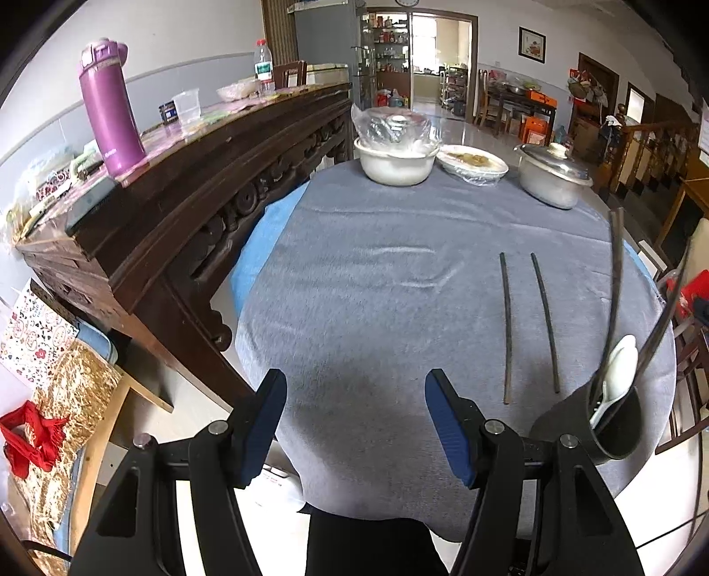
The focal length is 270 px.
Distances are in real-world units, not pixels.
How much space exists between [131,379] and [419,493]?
2.871 ft

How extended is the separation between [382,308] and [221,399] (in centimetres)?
33.1

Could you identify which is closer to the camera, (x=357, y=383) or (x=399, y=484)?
(x=399, y=484)

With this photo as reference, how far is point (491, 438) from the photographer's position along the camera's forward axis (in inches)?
2.64

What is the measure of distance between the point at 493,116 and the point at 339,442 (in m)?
4.673

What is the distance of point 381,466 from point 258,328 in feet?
0.674

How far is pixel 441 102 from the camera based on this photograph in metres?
3.788

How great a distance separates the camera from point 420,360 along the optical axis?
0.903ft

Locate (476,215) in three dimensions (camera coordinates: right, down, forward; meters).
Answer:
(0.226, -0.165, 0.448)

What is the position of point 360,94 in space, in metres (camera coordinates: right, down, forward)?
(0.074, -2.209, 2.234)

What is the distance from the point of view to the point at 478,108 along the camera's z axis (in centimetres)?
319.6

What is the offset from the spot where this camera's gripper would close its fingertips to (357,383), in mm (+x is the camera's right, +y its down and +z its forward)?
(4, 44, 133)

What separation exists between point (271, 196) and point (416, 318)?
0.370 m

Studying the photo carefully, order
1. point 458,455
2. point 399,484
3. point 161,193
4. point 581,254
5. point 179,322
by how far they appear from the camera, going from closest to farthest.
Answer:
point 458,455 → point 399,484 → point 161,193 → point 179,322 → point 581,254

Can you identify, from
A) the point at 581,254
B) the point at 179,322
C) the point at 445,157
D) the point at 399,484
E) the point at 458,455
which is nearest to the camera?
the point at 458,455

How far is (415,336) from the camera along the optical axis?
0.293 m

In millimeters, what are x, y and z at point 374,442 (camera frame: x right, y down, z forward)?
(18, 125, 224)

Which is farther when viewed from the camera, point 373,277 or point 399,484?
point 373,277

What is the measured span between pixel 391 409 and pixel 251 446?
0.194 meters

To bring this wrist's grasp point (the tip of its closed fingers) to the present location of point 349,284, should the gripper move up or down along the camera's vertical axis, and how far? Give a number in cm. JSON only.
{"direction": "up", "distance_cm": 6.0}

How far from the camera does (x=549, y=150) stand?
443 millimetres

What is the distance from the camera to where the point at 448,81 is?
11.032 feet

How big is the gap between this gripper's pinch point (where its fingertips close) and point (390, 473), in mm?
140

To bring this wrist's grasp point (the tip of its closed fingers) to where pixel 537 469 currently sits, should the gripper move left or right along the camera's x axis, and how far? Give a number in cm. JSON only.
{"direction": "right", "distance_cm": 5.7}

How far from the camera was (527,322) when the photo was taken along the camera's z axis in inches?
11.55

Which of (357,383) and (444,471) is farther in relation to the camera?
(357,383)

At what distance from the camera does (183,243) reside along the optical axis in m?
0.285
